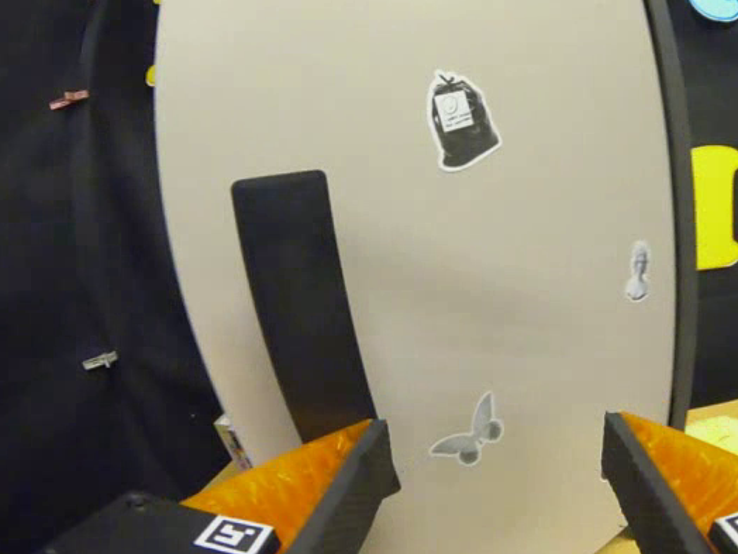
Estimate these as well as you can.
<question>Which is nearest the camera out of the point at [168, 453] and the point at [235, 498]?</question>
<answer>The point at [235, 498].</answer>
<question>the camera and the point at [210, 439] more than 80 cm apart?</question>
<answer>Yep.</answer>
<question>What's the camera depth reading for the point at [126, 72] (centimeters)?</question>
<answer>~90.3 cm.</answer>
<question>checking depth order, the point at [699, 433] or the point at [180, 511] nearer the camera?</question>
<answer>The point at [180, 511].</answer>
